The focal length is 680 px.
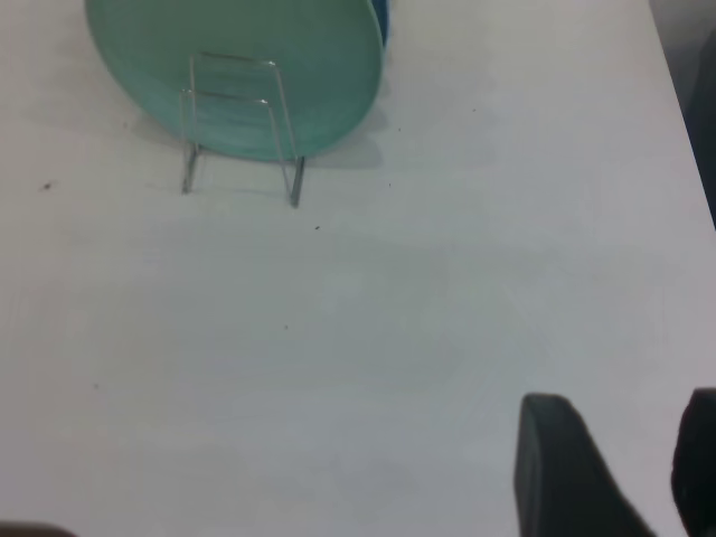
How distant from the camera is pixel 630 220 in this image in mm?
530

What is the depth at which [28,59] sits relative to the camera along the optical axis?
0.589 metres

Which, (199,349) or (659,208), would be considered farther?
(659,208)

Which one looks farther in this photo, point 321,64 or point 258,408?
point 321,64

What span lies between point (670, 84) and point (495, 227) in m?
0.237

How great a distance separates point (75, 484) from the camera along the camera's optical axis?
409 mm

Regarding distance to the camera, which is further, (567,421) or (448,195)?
(448,195)

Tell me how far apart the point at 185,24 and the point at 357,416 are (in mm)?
293

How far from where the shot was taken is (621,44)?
0.635 meters

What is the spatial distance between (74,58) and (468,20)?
0.355 m

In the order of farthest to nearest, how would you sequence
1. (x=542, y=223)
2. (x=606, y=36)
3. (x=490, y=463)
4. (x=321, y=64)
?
1. (x=606, y=36)
2. (x=542, y=223)
3. (x=321, y=64)
4. (x=490, y=463)

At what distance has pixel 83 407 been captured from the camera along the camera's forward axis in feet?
1.420

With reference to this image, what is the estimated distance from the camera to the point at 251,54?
485mm

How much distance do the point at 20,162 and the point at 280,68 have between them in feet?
0.713

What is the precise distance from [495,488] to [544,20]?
1.460ft

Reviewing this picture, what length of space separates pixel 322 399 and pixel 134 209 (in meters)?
0.207

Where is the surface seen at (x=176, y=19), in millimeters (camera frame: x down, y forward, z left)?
(-175, 472, 121)

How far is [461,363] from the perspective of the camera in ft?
1.512

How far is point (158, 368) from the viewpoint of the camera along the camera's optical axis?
0.449m

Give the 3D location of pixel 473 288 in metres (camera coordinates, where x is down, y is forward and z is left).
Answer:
(0.010, 0.492, -0.088)

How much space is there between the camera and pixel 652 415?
1.471 feet

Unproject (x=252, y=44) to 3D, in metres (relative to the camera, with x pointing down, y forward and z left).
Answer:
(-0.161, 0.479, 0.070)

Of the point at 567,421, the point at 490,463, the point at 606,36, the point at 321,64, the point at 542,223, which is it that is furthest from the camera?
the point at 606,36
